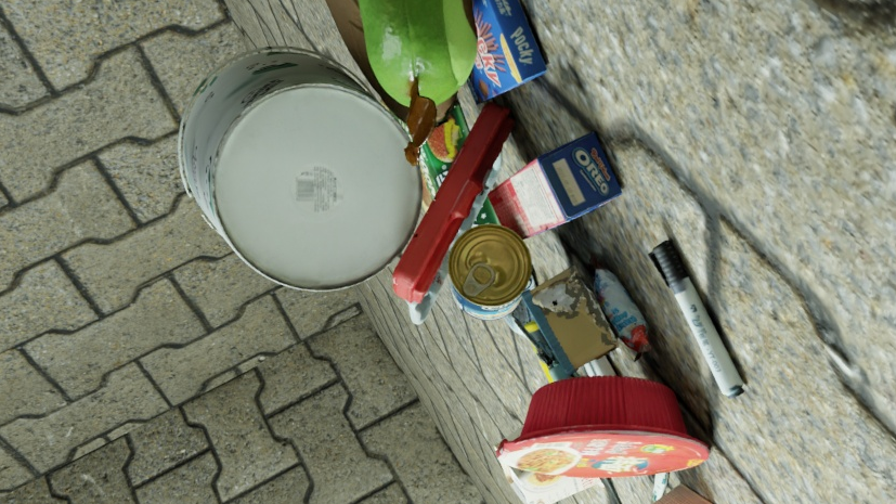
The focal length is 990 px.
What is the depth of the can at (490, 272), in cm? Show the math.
Endpoints: (490, 224), (490, 320)
Real size ≈ 9.1 cm
Apparent size = 320 - 224 = 96 px
Distance from the camera = focal length * real size / apparent size = 990 * 9.1 / 96 = 93.8 cm
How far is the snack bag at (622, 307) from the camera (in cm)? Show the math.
Endpoints: (596, 267), (646, 352)
Real size ≈ 8.9 cm
Apparent size = sqrt((646 - 596)^2 + (352 - 267)^2) = 99 px
Distance from the camera = focal length * real size / apparent size = 990 * 8.9 / 99 = 89.0 cm
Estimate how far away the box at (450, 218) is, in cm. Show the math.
Endpoints: (499, 104), (406, 302)
Real size ≈ 21.4 cm
Apparent size = sqrt((499 - 406)^2 + (302 - 104)^2) = 219 px
Distance from the camera = focal length * real size / apparent size = 990 * 21.4 / 219 = 96.7 cm
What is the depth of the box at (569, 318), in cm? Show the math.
Endpoints: (551, 277), (603, 359)
Real size ≈ 9.2 cm
Apparent size = sqrt((603 - 551)^2 + (359 - 277)^2) = 97 px
Distance from the camera = focal length * real size / apparent size = 990 * 9.2 / 97 = 93.9 cm
